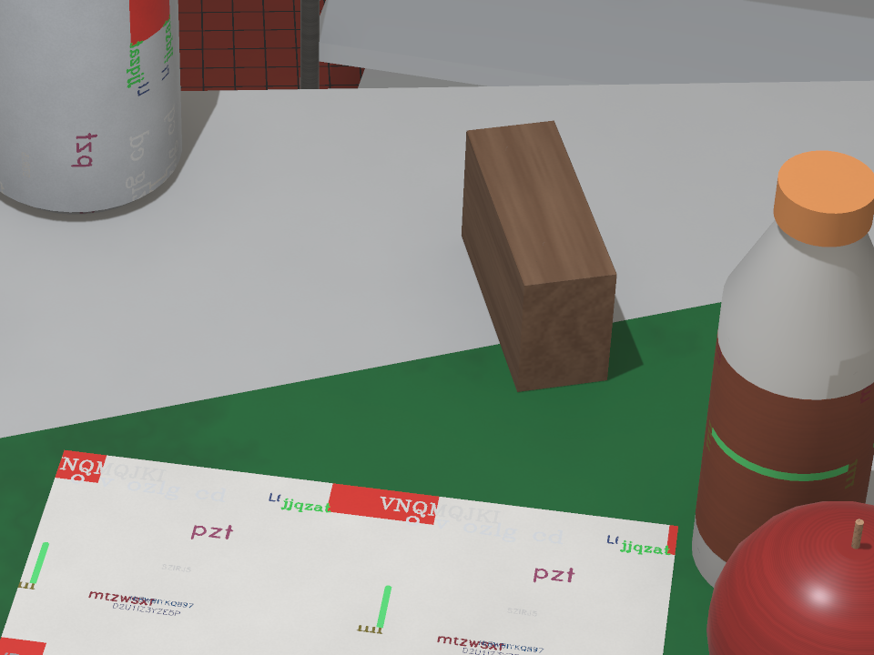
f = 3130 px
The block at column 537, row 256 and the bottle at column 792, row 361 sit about 0.149 m from each other.
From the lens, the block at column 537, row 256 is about 1.074 m away.
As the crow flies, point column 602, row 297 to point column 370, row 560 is 0.125 m.
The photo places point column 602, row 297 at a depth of 1.075 m.
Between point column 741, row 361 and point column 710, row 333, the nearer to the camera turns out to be point column 741, row 361.
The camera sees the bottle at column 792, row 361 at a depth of 0.950 m.
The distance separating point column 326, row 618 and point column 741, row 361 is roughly 0.162 m.
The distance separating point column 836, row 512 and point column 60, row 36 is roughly 0.334 m.
